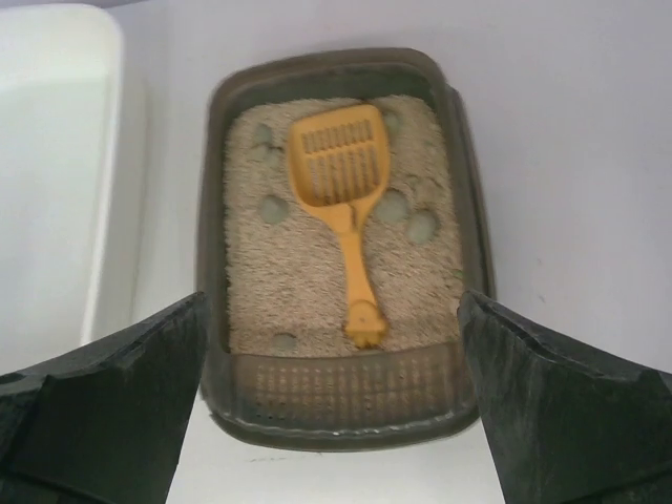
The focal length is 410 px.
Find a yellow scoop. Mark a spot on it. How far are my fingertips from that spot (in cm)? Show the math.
Where the fingertips would meet: pixel (334, 298), depth ≈ 14.9 cm
Yellow scoop: pixel (337, 147), depth ≈ 44.1 cm
Ahead = object depth - fingertip depth = 44.1 - 14.9 = 29.2 cm
Right of the fingertips ≈ 0.0 cm
Down from the fingertips ≈ -12.9 cm
Straight-line distance = sqrt(ahead^2 + right^2 + down^2) = sqrt(29.2^2 + 0.0^2 + (-12.9)^2) = 31.9 cm
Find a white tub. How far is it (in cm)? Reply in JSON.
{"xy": [70, 97], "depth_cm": 53.3}
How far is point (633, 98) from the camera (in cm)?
43.0
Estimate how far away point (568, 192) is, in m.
0.417
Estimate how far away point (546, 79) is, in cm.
45.0
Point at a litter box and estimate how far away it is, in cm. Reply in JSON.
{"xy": [383, 399], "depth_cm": 33.3}
